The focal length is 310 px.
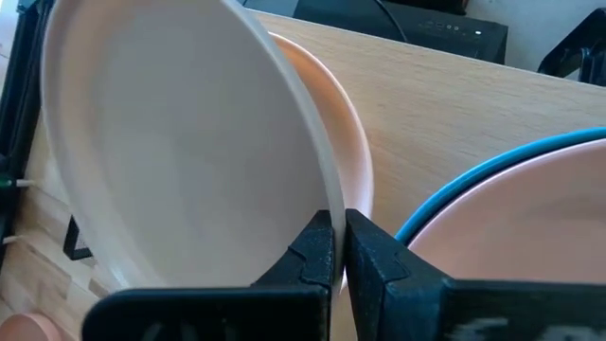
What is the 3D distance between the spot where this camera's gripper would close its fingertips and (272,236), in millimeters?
34

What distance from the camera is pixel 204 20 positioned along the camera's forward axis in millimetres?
115

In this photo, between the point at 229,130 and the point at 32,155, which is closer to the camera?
the point at 229,130

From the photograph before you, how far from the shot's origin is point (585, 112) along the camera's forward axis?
0.132 metres

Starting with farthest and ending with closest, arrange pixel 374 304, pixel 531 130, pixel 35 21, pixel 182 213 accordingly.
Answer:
pixel 35 21 → pixel 182 213 → pixel 531 130 → pixel 374 304

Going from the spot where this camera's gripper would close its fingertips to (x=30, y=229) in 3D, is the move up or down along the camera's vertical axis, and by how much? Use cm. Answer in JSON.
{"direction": "down", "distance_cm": 8.2}

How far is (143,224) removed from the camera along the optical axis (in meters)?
0.173

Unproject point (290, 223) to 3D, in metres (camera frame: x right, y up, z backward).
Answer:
(-0.007, -0.020, -0.120)

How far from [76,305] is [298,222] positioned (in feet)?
1.803

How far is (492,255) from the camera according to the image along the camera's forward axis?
12.5 centimetres

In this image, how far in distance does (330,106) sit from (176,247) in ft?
0.369

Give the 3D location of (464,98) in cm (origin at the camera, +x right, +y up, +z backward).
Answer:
(7.6, 3.6, -14.9)

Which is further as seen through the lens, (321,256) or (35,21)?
(35,21)

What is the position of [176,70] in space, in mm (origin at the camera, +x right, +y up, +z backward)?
(-59, 45, -136)

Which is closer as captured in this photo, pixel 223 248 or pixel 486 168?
pixel 486 168

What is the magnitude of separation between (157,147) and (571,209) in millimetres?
187

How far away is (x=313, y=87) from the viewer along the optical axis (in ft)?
0.553

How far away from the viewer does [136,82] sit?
153mm

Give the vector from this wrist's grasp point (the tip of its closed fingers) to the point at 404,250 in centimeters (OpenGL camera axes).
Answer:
(1.2, 0.0, 3.6)

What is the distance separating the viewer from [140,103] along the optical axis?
0.157m

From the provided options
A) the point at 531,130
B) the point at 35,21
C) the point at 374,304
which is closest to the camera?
the point at 374,304

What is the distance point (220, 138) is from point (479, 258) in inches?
4.74

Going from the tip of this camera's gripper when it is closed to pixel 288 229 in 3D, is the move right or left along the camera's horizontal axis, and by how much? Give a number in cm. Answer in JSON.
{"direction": "left", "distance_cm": 1.9}

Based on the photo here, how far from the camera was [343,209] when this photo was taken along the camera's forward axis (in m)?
0.094

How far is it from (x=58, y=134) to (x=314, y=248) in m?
0.179

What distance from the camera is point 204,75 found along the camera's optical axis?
126 mm

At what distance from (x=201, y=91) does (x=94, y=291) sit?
19.24 inches
